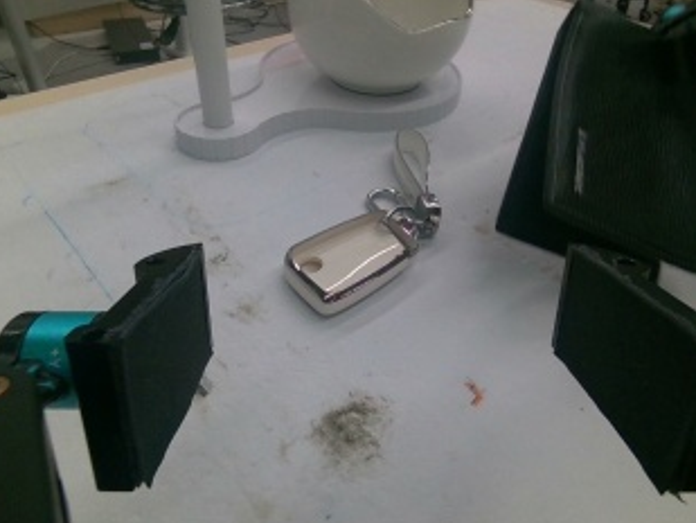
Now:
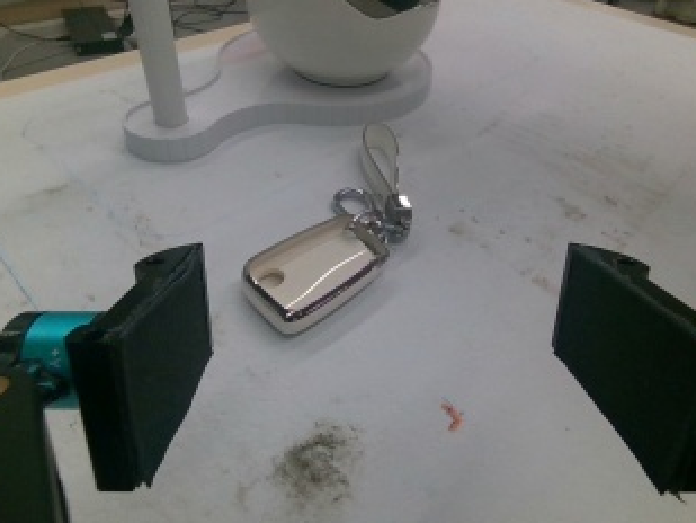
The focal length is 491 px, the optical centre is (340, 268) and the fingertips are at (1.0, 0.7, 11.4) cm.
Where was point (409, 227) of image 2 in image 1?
[438, 224]
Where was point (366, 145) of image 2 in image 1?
[398, 149]
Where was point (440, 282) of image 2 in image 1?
[466, 275]
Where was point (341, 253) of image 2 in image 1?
[374, 245]
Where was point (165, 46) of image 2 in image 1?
[217, 53]
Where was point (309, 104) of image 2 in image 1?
[345, 111]
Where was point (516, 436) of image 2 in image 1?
[534, 413]
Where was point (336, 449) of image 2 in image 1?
[368, 416]
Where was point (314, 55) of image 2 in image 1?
[350, 65]
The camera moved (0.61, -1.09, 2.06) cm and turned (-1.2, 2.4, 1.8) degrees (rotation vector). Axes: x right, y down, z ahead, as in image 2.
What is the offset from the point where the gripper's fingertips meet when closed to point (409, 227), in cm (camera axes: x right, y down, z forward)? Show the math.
In image 1: (438, 224)
Lens distortion: small
Without the rotation = (438, 224) rotated by (1.2, -2.4, -1.8) degrees = (415, 211)
Disparity in y = 211 - 227 = -16 px
Pixels from centre = 211 - 268 = -57 px
Depth = (focal length * move down - pixels from centre * move ahead) / disparity = (491 * (-1.09) - (-57) * 2.06) / (-16) = (-535.19 - (-117.42)) / (-16) = -417.77 / (-16) = 26.1 cm
Right of the camera = (x - centre x) * depth / focal length = (409 - 340) * 26.1 / 491 = 3.7 cm
Down from the camera = (y - centre y) * depth / focal length = (227 - 268) * 26.1 / 491 = -2.2 cm
From the fingertips = (right, down, depth) - fingertips = (3.7, -2.2, 26.1) - (1.0, 0.7, 11.4) = (2.7, -2.9, 14.7) cm
Would the fingertips close on that exact spot? no
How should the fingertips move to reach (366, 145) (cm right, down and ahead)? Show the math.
In image 1: (398, 149)
Lens distortion: small
Without the rotation = (398, 149) rotated by (1.2, -2.4, -1.8) degrees = (374, 137)
Disparity in x = 374 - 366 = 8 px, too small to triangulate
Depth ~ 29.3 cm
Right of the camera = (x - centre x) * depth / focal length = (366 - 340) * 29.3 / 491 = 1.6 cm
Down from the camera = (y - centre y) * depth / focal length = (145 - 268) * 29.3 / 491 = -7.3 cm
From the fingertips = (right, down, depth) - fingertips = (1.6, -7.3, 29.3) - (1.0, 0.7, 11.4) = (0.6, -8.0, 17.9) cm
Would the fingertips close on that exact spot? no
